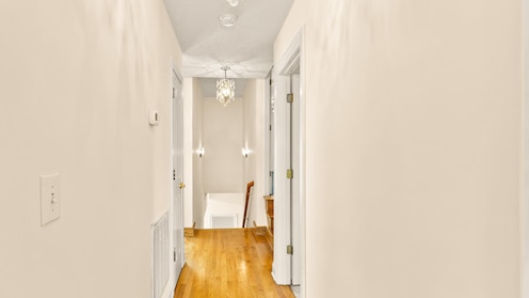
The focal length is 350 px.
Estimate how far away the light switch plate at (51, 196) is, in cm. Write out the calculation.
Endpoints: (49, 174), (50, 222)
Physical size ≈ 12.5 cm
Size in the image = √((50 − 49)² + (222 − 174)²) = 48 px
Distance from the camera = focal length × physical size / size in the image = 350 × 12.5 / 48 = 91.1 cm
